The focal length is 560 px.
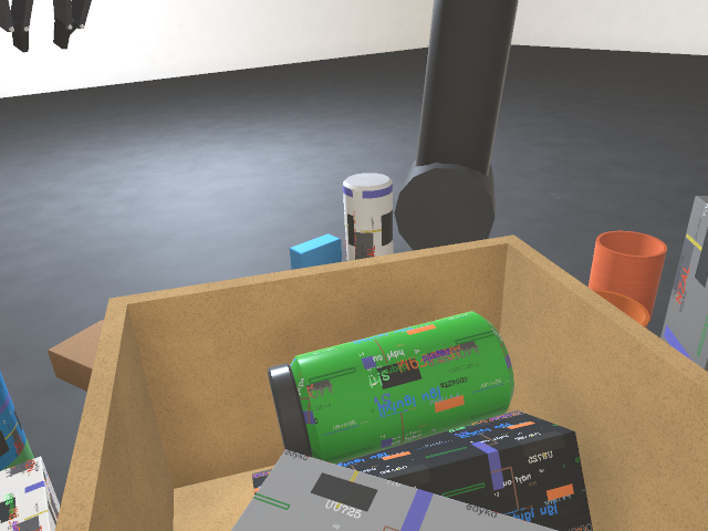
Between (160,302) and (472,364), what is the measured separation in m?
0.206

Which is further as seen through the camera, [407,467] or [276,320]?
[276,320]

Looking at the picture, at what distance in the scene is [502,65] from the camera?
0.492m

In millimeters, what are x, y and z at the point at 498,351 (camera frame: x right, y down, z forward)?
(91, 54, 351)

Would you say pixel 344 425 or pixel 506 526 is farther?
pixel 344 425

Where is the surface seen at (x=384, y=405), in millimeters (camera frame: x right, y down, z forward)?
(18, 84, 333)

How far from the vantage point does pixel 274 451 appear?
44.8 centimetres

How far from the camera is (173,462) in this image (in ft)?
1.393

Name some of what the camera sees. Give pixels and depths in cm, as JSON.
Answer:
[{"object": "mug", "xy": [627, 268], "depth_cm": 58.8}, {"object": "block", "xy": [316, 252], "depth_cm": 75.9}, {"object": "can", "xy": [367, 216], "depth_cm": 72.7}, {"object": "jar", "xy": [392, 388], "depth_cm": 33.5}]

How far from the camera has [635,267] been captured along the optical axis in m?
0.585

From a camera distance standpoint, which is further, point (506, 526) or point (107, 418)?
point (107, 418)

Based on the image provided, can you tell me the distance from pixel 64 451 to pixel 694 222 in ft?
1.992

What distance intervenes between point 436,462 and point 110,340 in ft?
0.670

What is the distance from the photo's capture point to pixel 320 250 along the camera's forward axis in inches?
29.99

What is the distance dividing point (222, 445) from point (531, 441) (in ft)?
0.758

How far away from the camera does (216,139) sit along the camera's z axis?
150.6 centimetres

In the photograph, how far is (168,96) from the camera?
2201mm

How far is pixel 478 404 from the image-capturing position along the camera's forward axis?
34.9cm
